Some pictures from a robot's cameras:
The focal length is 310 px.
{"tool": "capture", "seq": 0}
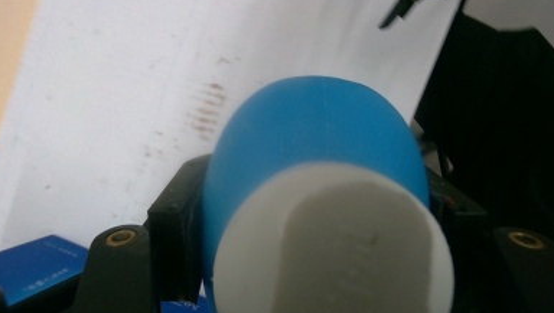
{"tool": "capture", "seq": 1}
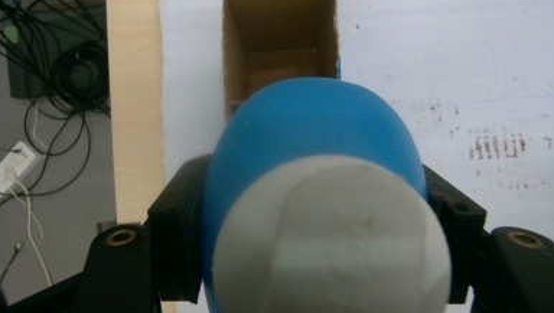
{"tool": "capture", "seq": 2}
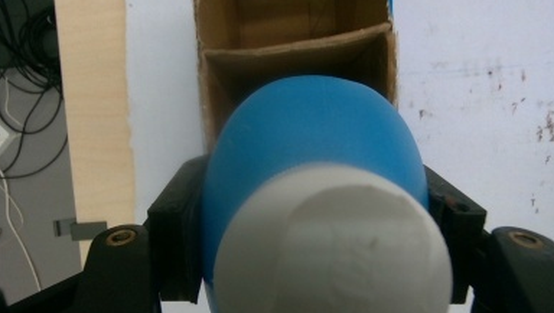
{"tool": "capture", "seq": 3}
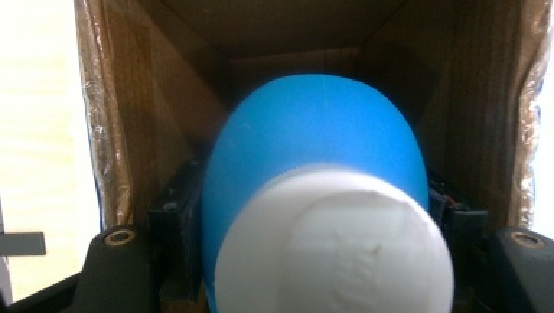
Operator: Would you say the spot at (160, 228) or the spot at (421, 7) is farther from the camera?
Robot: spot at (421, 7)
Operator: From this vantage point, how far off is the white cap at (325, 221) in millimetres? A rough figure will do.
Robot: 55
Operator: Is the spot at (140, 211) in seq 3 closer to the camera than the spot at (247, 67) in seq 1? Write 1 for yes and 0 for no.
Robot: 1
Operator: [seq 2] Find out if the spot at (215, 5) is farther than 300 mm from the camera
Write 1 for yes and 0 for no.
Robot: 0
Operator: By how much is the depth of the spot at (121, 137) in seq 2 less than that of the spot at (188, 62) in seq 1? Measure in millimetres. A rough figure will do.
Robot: 91
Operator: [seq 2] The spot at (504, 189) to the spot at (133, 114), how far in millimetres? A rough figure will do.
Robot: 396
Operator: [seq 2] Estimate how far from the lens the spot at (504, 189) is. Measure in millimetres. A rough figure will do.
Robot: 322
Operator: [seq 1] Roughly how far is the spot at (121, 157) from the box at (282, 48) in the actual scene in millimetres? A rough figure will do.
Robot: 285
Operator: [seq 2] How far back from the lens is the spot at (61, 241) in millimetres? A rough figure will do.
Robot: 1064
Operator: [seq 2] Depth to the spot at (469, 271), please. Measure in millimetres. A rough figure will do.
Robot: 73
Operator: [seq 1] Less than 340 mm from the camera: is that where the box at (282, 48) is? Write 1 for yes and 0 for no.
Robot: 0
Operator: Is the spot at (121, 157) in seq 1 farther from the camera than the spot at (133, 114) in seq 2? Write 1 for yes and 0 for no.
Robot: 1
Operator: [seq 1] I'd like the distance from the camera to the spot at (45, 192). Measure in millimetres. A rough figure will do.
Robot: 1154
